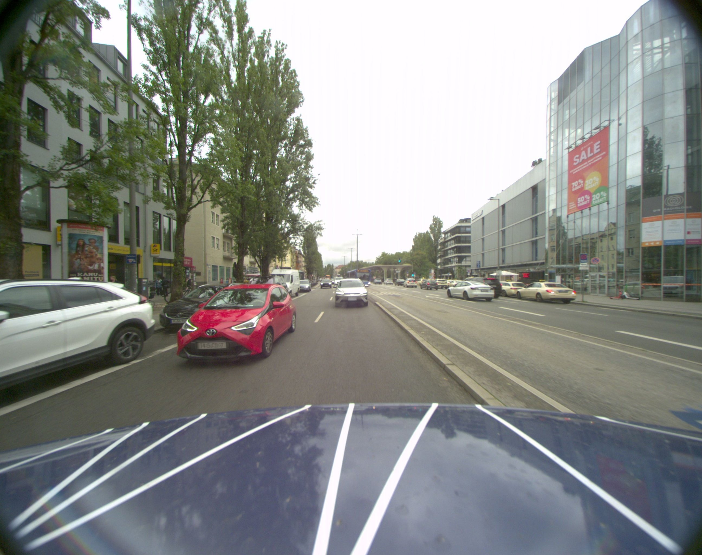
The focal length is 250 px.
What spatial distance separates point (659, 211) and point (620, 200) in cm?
312

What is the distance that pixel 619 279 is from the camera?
23.4 metres

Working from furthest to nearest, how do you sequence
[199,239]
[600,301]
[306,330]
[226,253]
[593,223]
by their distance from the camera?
[226,253] → [199,239] → [593,223] → [600,301] → [306,330]

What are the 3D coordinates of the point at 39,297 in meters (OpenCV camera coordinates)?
(-4.58, 0.26, 3.61)

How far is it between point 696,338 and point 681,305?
48.1 ft

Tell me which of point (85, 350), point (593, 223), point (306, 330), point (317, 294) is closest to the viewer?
point (85, 350)

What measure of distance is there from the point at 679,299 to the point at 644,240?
15.5 ft

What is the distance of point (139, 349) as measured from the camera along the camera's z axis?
16.8 ft

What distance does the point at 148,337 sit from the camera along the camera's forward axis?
535 centimetres

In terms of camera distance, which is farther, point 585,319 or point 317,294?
point 317,294

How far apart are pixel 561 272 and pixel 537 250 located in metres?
18.0

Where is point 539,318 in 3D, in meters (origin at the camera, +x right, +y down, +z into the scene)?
(7.42, 1.53, 9.75)

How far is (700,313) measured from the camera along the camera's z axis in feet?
38.5

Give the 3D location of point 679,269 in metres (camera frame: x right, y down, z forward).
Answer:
(24.10, -0.81, 18.15)

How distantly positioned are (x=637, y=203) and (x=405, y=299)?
67.0 ft

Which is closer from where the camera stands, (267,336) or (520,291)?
(267,336)

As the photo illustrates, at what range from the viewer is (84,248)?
34.1 feet

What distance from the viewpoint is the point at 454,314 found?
32.8 ft

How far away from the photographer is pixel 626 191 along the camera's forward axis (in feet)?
66.5

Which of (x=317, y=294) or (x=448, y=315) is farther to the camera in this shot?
(x=317, y=294)

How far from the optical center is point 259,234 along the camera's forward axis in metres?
24.3

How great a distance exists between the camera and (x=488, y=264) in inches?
2418

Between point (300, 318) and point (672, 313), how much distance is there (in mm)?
16962
